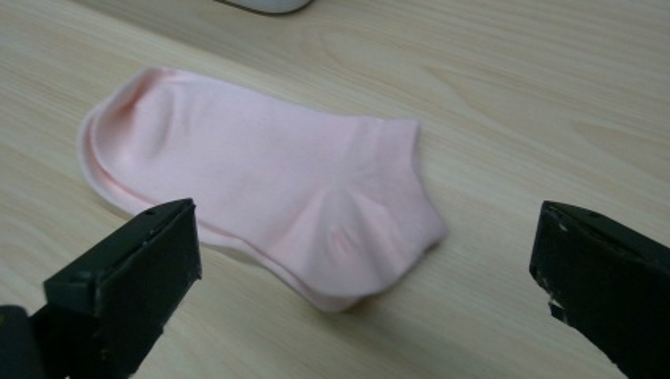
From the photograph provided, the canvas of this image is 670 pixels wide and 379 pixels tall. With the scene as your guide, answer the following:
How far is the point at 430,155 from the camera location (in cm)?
18.2

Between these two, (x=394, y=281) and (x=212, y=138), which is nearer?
(x=394, y=281)

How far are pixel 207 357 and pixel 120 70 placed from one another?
0.602 ft

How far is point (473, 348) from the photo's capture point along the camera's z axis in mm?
143

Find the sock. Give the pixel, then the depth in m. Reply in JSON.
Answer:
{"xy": [261, 198], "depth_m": 0.176}

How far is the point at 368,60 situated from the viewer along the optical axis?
0.697ft

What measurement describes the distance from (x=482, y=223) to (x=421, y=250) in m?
0.03

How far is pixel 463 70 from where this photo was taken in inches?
8.13

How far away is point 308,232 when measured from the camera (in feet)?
0.55

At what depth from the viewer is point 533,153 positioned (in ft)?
0.59

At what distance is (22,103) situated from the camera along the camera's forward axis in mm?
209

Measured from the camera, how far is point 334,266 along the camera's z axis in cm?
16.0

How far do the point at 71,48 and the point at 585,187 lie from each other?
0.32 metres

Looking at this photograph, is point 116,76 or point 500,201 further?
point 116,76

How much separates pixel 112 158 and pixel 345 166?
0.13 metres

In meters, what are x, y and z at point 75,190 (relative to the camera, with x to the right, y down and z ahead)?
(-0.139, 0.001, 0.182)

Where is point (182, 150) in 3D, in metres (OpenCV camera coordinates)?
(-0.084, -0.021, 0.190)

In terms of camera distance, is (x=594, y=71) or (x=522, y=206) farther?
(x=594, y=71)
